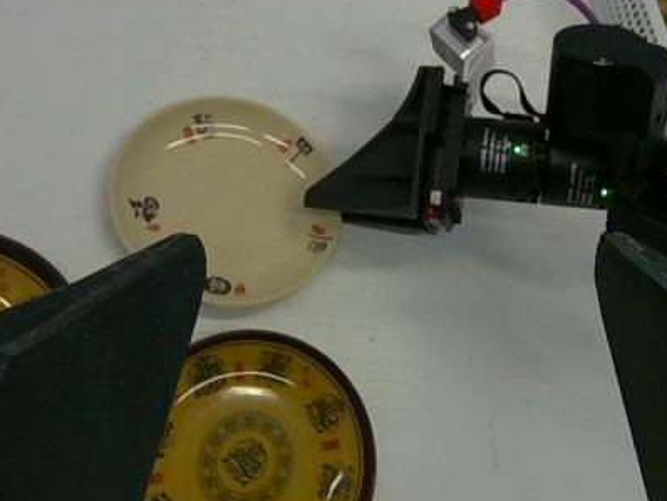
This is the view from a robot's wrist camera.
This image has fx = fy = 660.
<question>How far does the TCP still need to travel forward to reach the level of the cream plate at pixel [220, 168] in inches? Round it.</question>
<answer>roughly 8 inches</answer>
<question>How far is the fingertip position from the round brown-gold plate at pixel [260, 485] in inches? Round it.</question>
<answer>roughly 11 inches</answer>
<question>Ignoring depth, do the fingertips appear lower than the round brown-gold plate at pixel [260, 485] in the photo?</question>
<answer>no</answer>
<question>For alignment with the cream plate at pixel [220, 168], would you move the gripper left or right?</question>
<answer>left</answer>
